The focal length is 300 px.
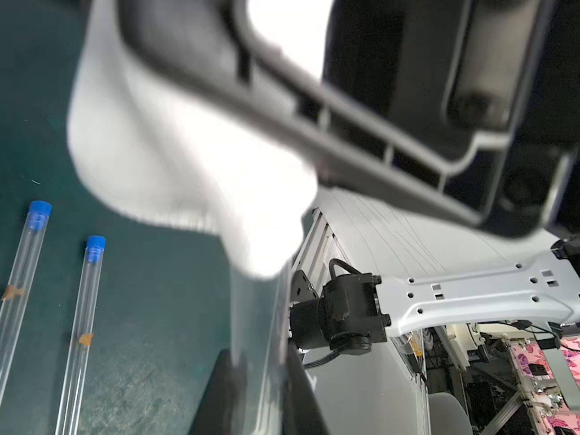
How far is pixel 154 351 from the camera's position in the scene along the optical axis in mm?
284

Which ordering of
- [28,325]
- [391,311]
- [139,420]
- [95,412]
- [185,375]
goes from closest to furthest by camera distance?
1. [28,325]
2. [95,412]
3. [139,420]
4. [185,375]
5. [391,311]

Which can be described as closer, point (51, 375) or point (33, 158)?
point (51, 375)

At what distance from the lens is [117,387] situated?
9.75 inches

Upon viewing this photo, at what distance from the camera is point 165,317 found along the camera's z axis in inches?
11.99

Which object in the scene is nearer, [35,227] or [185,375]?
[35,227]

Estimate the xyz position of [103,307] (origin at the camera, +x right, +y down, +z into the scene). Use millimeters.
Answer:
(-167, 75, 256)

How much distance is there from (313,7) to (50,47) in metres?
0.382

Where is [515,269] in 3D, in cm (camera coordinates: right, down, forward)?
(24.5, 5.2, 37.0)

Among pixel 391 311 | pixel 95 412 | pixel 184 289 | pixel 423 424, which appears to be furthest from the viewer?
pixel 423 424

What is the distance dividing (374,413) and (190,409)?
1.409ft

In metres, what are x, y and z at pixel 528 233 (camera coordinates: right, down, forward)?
(0.052, 0.003, 0.074)

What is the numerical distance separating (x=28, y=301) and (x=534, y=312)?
47.2cm

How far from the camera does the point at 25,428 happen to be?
7.54 inches

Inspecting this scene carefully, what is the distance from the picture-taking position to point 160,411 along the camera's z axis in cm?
27.2

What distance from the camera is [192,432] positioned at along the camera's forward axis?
6.5cm

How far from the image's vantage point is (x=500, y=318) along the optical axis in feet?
1.245

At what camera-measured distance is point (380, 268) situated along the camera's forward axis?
75.4cm

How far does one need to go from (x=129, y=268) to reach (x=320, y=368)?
34.7 cm

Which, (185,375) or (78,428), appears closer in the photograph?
(78,428)

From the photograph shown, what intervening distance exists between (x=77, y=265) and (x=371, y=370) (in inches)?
23.21

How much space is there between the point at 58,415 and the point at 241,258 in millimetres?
253

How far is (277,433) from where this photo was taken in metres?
0.080
